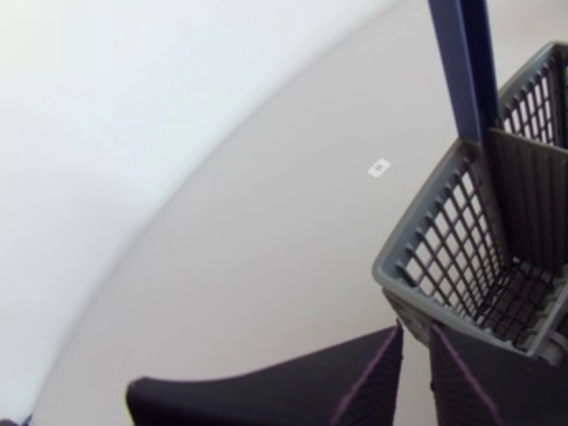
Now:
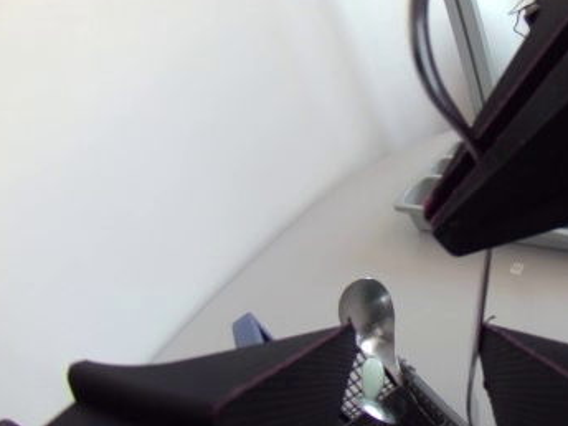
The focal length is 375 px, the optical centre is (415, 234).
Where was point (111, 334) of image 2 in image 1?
[150, 128]
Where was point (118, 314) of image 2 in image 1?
[162, 99]
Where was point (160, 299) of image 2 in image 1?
[225, 77]
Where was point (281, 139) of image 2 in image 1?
out of view
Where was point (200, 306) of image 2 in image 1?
[277, 88]
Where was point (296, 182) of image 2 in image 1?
out of view
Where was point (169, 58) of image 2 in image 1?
out of view
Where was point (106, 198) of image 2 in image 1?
out of view
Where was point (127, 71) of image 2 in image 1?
out of view
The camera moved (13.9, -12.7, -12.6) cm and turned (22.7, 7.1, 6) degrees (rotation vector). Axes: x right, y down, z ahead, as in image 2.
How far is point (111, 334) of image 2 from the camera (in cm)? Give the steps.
Match in image 1: (150, 128)
Lens distortion: too large to triangulate
Estimated depth ≈ 48.3 cm
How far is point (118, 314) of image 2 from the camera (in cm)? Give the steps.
Match in image 1: (162, 99)
Lens distortion: too large to triangulate
Estimated depth ≈ 49.4 cm
